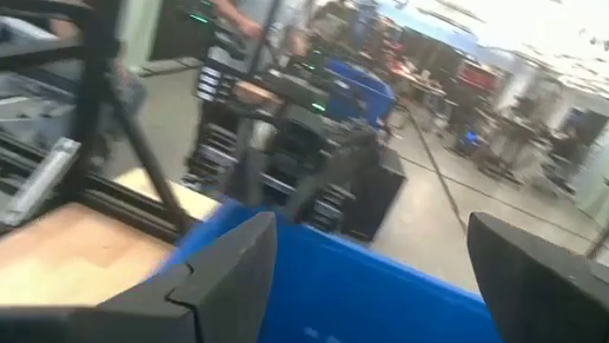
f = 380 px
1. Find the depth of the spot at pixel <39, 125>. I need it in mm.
697 mm
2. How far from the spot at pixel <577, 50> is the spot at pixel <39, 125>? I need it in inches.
210.9 in
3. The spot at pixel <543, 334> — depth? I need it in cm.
6.7 cm
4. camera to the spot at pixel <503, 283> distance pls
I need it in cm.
8.1 cm
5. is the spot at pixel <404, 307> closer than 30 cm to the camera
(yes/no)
No
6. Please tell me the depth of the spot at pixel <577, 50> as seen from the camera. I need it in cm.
428.4 cm
